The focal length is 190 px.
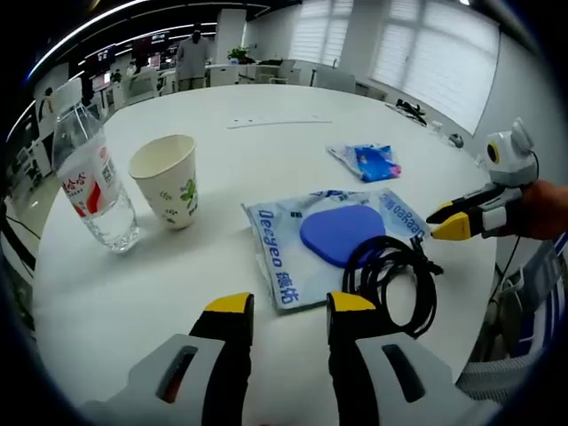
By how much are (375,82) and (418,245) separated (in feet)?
9.755

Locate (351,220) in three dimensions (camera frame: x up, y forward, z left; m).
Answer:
(-0.010, 0.212, -0.071)

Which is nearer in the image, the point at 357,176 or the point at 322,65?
the point at 357,176

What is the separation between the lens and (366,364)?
4.5 cm

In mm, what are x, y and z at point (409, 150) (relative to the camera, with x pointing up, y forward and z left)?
(192, 477, -370)

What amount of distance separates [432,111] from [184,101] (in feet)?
8.458

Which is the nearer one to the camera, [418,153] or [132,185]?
[132,185]

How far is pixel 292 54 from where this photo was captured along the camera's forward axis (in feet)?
10.526

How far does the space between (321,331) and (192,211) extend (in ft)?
0.557

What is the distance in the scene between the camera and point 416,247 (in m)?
0.179

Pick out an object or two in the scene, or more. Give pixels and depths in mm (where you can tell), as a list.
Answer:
- standing person (191, 58)
- blue tissue packet (368, 161): 332 mm
- white paper cup (169, 180): 130 mm
- clear water bottle (93, 186)
- thin strip (280, 122): 422 mm
- round white table (133, 293)

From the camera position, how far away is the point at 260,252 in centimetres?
15.6

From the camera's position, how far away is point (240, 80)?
290.2 cm

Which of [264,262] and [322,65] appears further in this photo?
[322,65]

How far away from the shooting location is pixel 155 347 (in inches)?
3.77

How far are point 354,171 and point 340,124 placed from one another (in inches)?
9.97

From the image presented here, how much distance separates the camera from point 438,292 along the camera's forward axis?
16.7 cm

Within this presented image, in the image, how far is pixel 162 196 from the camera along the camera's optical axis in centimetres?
13.5
